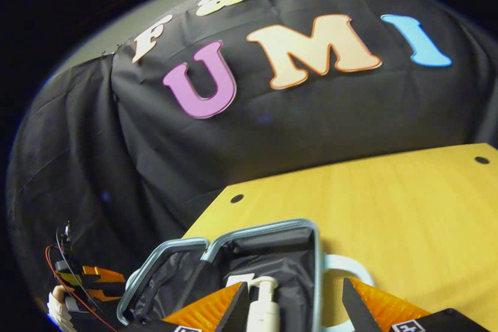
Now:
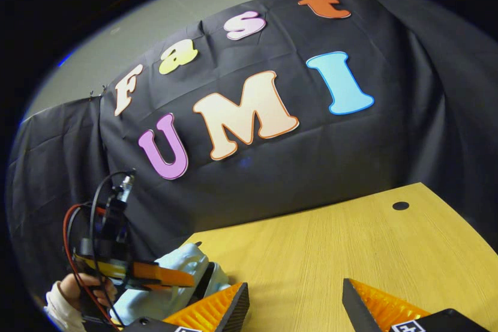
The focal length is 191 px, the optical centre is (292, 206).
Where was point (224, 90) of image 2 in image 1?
[288, 23]
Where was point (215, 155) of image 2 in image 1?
[276, 83]
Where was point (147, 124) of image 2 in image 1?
[179, 59]
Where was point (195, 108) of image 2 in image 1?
[250, 37]
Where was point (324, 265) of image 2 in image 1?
[438, 213]
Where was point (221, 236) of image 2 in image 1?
[273, 186]
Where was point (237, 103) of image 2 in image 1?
[308, 35]
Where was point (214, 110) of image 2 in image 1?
[277, 39]
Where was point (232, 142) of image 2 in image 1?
[301, 71]
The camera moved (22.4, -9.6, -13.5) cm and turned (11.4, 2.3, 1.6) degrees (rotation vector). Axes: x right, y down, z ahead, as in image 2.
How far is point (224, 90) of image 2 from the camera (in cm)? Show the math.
Match in image 1: (288, 23)
Lens distortion: too large to triangulate
Depth ≈ 58.9 cm
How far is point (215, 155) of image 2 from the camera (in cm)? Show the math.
Match in image 1: (276, 83)
Lens distortion: too large to triangulate
Depth ≈ 70.2 cm
